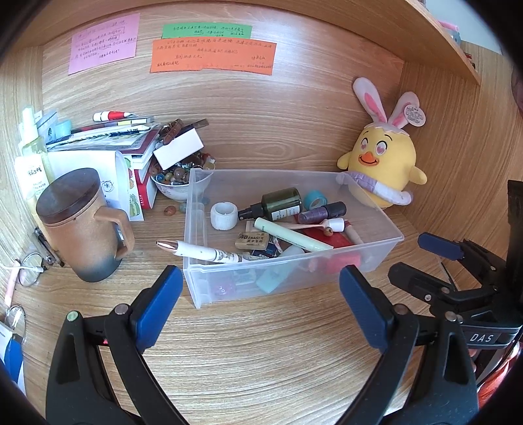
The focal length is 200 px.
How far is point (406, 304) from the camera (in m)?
0.214
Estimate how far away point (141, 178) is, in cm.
25.1
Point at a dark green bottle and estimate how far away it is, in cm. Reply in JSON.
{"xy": [281, 204], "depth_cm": 29.1}
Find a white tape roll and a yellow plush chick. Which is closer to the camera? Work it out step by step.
White tape roll: pixel (223, 215), depth ≈ 27.0 cm
Yellow plush chick: pixel (382, 170), depth ≈ 31.8 cm
Compare the depths: 27.0 < 31.8
Closer: white tape roll
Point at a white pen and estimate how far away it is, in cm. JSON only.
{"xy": [196, 250], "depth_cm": 15.1}
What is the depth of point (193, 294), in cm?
17.0
